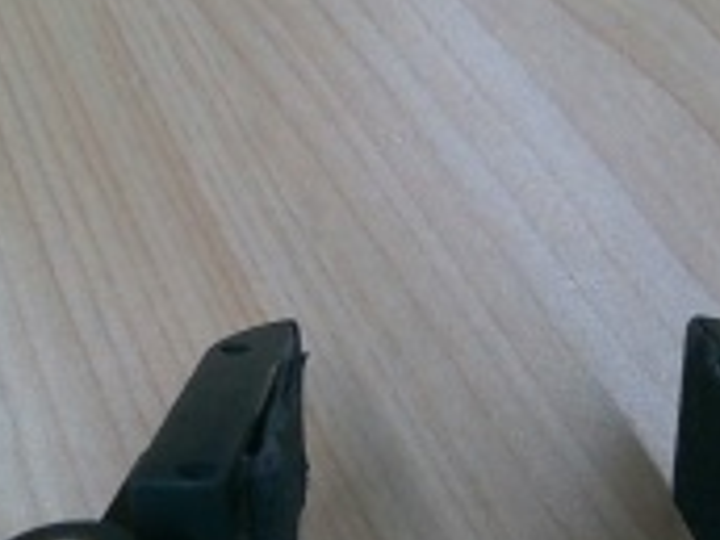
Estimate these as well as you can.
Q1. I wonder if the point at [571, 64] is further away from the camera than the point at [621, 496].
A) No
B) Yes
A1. B

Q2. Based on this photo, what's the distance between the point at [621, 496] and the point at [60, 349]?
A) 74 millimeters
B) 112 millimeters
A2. A

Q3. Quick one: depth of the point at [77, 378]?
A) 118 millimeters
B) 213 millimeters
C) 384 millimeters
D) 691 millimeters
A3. A

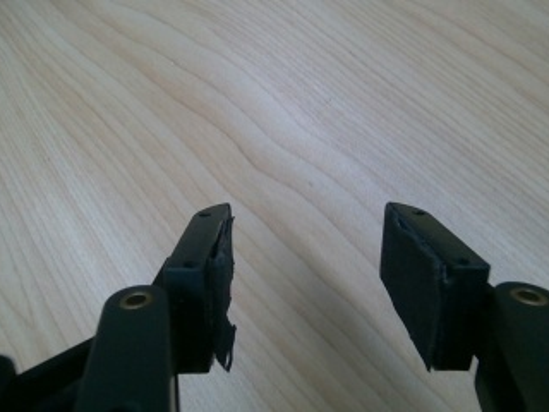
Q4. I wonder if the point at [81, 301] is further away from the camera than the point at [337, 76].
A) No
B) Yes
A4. A

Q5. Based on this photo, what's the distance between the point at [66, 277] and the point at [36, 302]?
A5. 14 millimeters.

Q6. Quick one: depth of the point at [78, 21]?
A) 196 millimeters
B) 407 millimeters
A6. A

